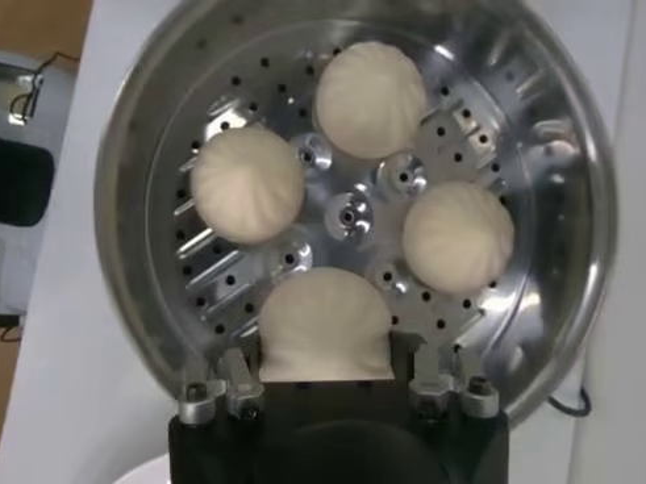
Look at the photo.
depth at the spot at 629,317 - 19 inches
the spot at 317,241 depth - 12 inches
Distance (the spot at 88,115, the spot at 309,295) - 14 inches
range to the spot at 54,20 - 46 inches
